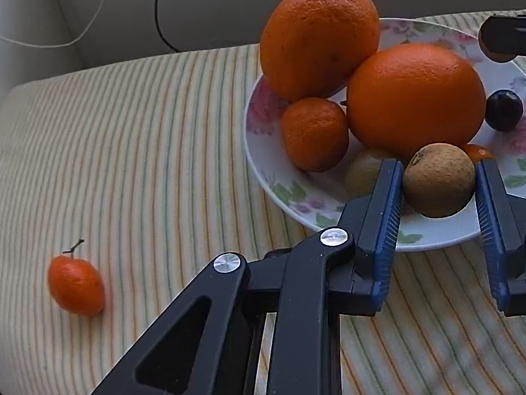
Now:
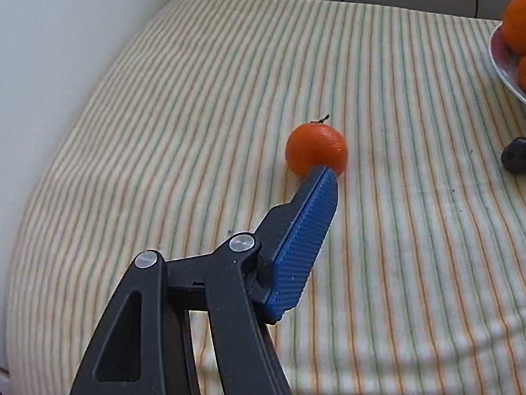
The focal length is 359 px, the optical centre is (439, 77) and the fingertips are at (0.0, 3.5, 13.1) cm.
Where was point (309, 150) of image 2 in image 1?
[59, 292]
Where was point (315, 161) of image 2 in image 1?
[66, 305]
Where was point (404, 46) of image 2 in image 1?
[175, 111]
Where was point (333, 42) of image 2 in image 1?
[111, 123]
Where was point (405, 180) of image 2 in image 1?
[158, 309]
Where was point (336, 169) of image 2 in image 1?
[86, 311]
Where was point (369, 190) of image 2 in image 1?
[129, 325]
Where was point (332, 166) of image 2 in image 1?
[80, 308]
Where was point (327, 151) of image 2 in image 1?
[72, 292]
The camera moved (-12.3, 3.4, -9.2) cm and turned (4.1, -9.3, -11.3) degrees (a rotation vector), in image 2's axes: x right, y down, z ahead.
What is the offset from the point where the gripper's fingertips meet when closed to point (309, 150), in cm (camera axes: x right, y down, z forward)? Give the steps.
Same point in image 1: (59, 292)
Lens distortion: too large to triangulate
Estimated depth ~ 18.8 cm
Right of the camera ~ -7.2 cm
Down from the camera ~ 4.0 cm
Offset = (right, down, depth) - fingertips = (-7.2, 4.0, 18.8) - (0.0, 3.5, 13.1) = (-7.2, 0.5, 5.7) cm
Would the fingertips close on that exact spot? no
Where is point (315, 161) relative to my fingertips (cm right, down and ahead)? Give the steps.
Same point in image 1: (66, 305)
Lens distortion: too large to triangulate
Estimated depth ~ 18.9 cm
Right of the camera ~ -7.0 cm
Down from the camera ~ 4.7 cm
Offset = (right, down, depth) - fingertips = (-7.0, 4.7, 18.9) - (0.0, 3.5, 13.1) = (-7.0, 1.2, 5.8) cm
Would the fingertips close on that exact spot? no
